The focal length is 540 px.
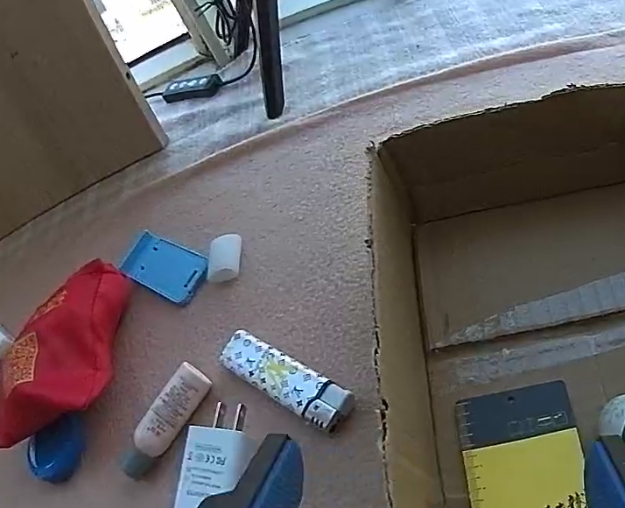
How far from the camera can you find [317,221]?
0.34 m

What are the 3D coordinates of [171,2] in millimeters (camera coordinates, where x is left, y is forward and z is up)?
(153, 492, 250)

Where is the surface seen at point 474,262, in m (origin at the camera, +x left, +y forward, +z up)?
(-0.082, 0.266, -0.004)

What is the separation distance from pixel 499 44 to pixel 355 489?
0.34m

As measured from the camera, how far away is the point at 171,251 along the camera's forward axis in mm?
372

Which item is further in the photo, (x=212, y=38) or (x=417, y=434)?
(x=212, y=38)

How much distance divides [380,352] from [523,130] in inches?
5.34

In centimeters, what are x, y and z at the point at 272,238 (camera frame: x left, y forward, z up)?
(2.6, 34.4, 1.0)

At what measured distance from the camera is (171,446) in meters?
0.28

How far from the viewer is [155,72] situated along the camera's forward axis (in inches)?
21.92

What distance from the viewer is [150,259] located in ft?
1.24

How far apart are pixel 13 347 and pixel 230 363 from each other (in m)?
0.16

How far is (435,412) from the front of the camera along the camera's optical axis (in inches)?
9.00

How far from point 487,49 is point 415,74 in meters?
0.06

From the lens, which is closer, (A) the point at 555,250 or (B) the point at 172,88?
(A) the point at 555,250

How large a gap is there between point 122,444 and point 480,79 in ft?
1.11

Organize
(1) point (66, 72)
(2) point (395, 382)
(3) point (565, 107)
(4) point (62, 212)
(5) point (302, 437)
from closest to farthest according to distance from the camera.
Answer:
1. (2) point (395, 382)
2. (3) point (565, 107)
3. (5) point (302, 437)
4. (1) point (66, 72)
5. (4) point (62, 212)

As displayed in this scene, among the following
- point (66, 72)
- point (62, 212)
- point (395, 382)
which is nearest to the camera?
point (395, 382)

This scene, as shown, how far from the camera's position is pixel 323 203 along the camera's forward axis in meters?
0.34

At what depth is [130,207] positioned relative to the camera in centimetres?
43.7

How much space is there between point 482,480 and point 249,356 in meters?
0.14

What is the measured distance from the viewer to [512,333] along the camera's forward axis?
23.6 cm

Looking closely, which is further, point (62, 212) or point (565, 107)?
point (62, 212)
